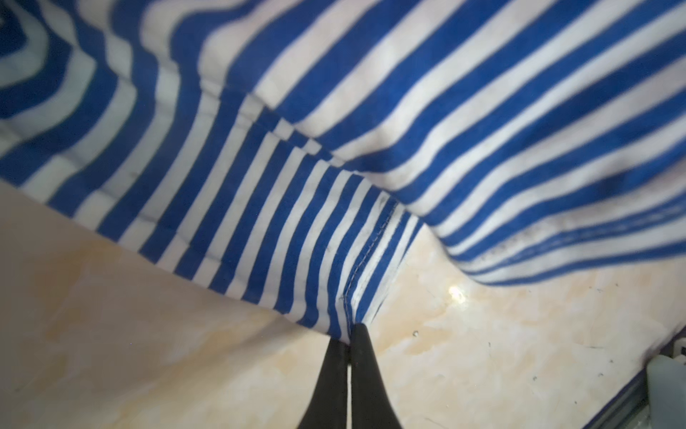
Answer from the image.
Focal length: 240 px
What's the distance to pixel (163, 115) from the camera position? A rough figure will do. 6 centimeters
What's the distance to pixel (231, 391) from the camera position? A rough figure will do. 10 centimeters
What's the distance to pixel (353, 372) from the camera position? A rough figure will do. 7 centimeters
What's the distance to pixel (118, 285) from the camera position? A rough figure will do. 8 centimeters
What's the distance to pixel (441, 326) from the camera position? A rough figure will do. 13 centimeters
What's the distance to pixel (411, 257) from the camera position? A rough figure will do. 11 centimeters
